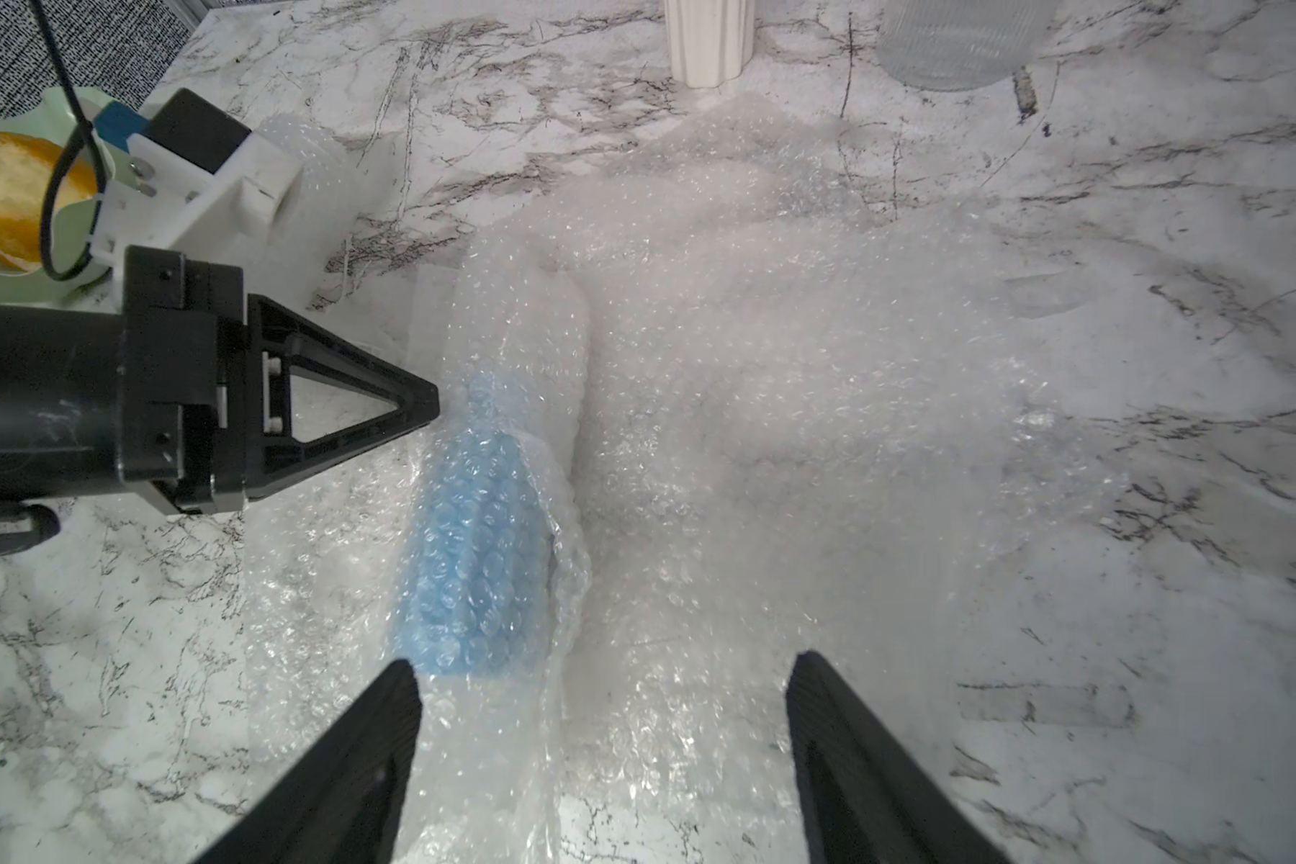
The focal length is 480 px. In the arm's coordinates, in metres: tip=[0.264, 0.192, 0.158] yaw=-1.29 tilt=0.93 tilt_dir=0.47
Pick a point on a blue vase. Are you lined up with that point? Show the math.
Blue vase: at (474, 538)
Where the gripper would land if lowered vertically: (662, 679)
Offset right in the image: about -0.068 m
Offset up in the image: about 0.048 m
Image right, in the arm's axes = (cos(yaw), sin(yaw)) = (cos(-1.29), sin(-1.29)) = (0.277, -0.961)
Image up, in the arm's axes = (-sin(yaw), cos(yaw)) = (0.961, 0.277)
Move = offset right * image right + offset up * image up = -0.068 * (0.277, -0.961) + 0.048 * (0.961, 0.277) = (0.027, 0.079) m
Target = tip + move = (0.264, 0.192) + (0.027, 0.079) = (0.291, 0.271) m
Distance to move = sqrt(0.027^2 + 0.079^2) = 0.083 m
Lined up (within 0.02 m)? 0.083 >= 0.02, so no
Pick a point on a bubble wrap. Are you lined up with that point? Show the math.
Bubble wrap: at (773, 419)
Where the gripper would land if lowered vertically: (662, 679)
Offset right in the image: about 0.065 m
Offset up in the image: about 0.116 m
Image right, in the arm's axes = (cos(yaw), sin(yaw)) = (cos(-1.29), sin(-1.29)) = (0.277, -0.961)
Image up, in the arm's axes = (-sin(yaw), cos(yaw)) = (0.961, 0.277)
Move = offset right * image right + offset up * image up = 0.065 * (0.277, -0.961) + 0.116 * (0.961, 0.277) = (0.129, -0.030) m
Target = tip + move = (0.264, 0.192) + (0.129, -0.030) = (0.393, 0.162) m
Distance to move = sqrt(0.129^2 + (-0.030)^2) = 0.132 m
Lined up (within 0.02 m)? 0.132 >= 0.02, so no
